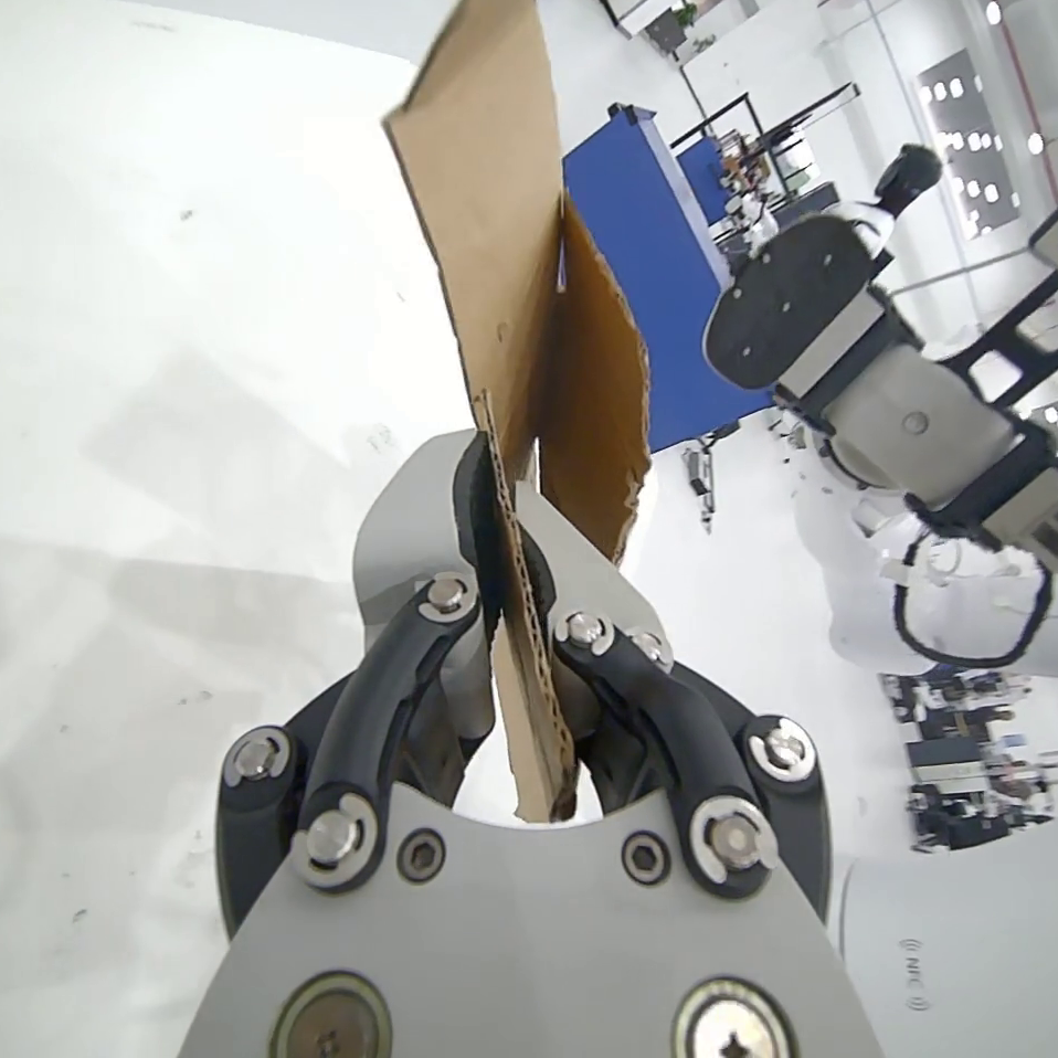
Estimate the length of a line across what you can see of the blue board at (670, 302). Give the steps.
True size ~ 62.2 cm
Edges: (610, 120), (712, 430)
Size in pixels = sqrt((712 - 610)**2 + (430 - 120)**2) = 326 px
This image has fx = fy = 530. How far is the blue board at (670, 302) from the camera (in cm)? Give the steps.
Depth = focal length * true size / size in pixels = 530 * 62.2 / 326 = 101.1 cm
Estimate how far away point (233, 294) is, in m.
0.30
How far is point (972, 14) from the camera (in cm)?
537.7
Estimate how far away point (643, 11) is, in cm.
540.0
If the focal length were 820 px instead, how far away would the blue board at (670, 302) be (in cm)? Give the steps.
Depth = focal length * true size / size in pixels = 820 * 62.2 / 326 = 156.5 cm
